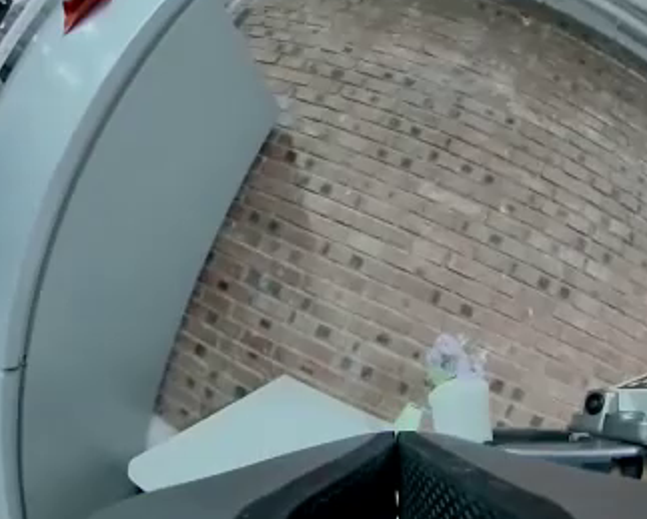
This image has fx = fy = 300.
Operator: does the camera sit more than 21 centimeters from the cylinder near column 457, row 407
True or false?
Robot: False.
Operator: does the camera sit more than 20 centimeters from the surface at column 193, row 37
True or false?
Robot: True.
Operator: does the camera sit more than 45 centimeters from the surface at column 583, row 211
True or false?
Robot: True.
